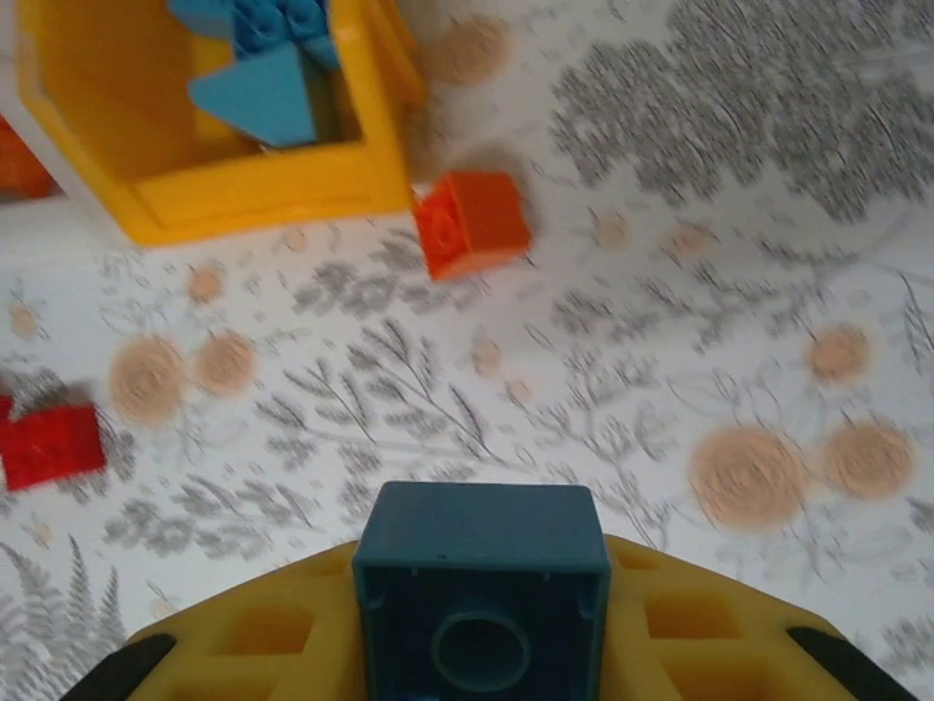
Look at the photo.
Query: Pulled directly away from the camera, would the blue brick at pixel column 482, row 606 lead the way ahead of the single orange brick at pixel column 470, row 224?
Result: no
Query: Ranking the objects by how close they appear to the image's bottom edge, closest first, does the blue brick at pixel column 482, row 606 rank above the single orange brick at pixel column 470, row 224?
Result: yes
